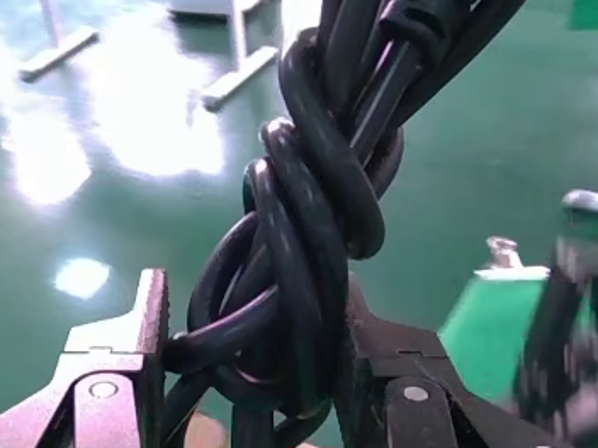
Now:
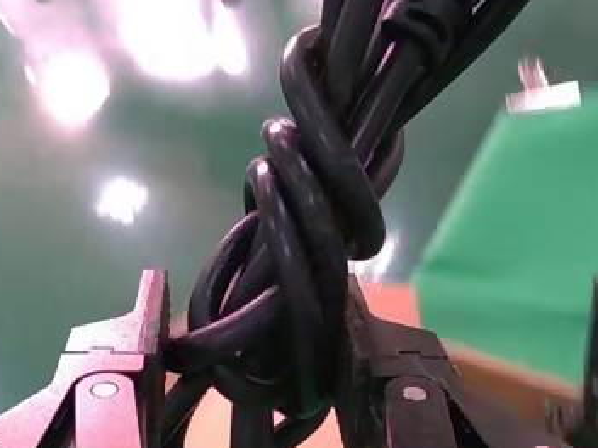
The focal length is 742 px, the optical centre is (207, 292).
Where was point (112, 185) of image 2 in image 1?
[77, 267]
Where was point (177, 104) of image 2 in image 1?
[150, 198]
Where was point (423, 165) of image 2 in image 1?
[384, 289]
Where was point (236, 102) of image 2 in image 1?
[208, 201]
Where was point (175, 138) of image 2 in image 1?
[145, 232]
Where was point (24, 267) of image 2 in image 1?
out of view
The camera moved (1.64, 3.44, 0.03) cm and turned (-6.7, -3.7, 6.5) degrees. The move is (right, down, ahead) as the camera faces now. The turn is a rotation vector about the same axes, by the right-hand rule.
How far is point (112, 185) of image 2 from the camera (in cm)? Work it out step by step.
Same point in image 1: (77, 267)
Lens distortion: small
With the camera's turn undone = (77, 267) rotated by (6.7, 3.7, -6.5) degrees = (118, 192)
Shift in y = 192 - 185 = 7 px, too small to triangulate
Estimated depth ~ 203.5 cm
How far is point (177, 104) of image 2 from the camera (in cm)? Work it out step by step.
Same point in image 1: (150, 198)
Lens distortion: small
With the camera's turn undone = (150, 198) rotated by (6.7, 3.7, -6.5) degrees = (182, 113)
Shift in y = 113 - 104 = 9 px, too small to triangulate
Estimated depth ~ 224.3 cm
